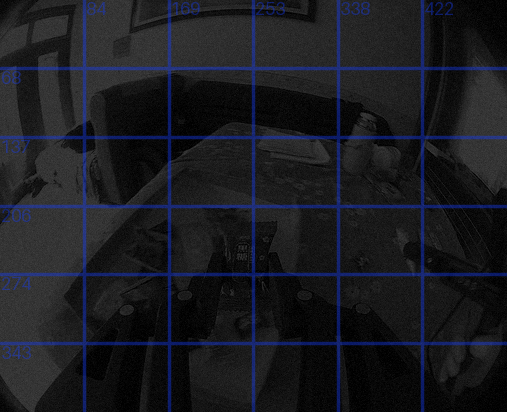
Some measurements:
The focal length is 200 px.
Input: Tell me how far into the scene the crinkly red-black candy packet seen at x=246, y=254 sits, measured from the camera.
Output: 115 millimetres.
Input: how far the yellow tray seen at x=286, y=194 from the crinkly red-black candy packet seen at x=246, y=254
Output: 233 millimetres.
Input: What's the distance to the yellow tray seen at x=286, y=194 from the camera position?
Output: 331 millimetres.
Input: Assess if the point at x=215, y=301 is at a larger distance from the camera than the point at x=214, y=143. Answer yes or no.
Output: No.
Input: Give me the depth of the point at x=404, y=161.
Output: 439 millimetres.
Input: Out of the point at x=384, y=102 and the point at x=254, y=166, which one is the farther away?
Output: The point at x=384, y=102.
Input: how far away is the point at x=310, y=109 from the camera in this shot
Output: 1334 millimetres.
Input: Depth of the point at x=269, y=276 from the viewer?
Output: 105 millimetres.
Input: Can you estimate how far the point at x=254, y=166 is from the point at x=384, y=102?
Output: 1763 millimetres.
